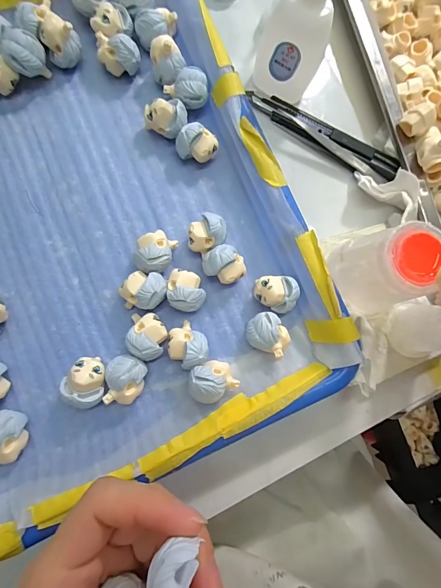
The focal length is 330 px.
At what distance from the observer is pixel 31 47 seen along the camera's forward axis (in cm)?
21.1

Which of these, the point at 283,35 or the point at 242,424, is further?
the point at 283,35

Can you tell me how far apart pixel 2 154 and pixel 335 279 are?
0.236 metres

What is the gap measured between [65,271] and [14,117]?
0.114 m

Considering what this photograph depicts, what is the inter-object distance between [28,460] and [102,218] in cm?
15.4

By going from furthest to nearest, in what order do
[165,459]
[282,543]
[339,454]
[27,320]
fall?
[339,454]
[282,543]
[27,320]
[165,459]

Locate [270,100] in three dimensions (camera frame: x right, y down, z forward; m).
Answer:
(0.038, -0.145, 0.250)

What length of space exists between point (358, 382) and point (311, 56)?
0.700ft

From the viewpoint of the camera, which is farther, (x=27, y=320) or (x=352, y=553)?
(x=352, y=553)

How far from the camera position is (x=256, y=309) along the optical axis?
22.8 cm

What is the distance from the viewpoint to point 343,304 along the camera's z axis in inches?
8.32

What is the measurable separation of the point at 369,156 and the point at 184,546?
263mm

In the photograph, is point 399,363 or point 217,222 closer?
point 217,222

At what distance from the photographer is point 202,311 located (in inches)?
8.79

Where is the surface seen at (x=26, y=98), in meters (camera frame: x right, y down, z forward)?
(-0.134, -0.135, 0.230)

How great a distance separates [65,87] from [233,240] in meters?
0.159

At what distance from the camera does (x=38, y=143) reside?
224mm

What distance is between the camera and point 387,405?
23.4 cm

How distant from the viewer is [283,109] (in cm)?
25.1

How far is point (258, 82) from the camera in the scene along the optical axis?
0.821 ft

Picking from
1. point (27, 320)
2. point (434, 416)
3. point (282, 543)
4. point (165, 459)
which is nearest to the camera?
point (165, 459)

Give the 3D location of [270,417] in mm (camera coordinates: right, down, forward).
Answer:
(30, 72, 195)

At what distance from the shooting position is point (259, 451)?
0.216 m
